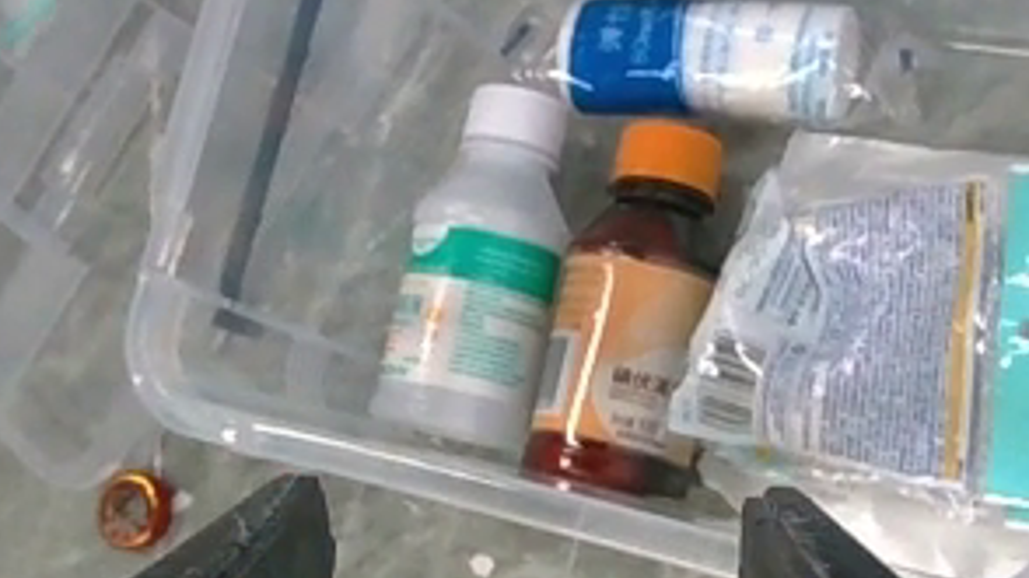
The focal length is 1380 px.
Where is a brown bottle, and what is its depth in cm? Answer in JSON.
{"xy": [635, 278], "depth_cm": 35.6}
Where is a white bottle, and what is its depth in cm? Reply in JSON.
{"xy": [470, 324], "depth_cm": 37.0}
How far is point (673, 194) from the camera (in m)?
0.371
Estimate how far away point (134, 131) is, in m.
0.487
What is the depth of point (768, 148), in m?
0.397
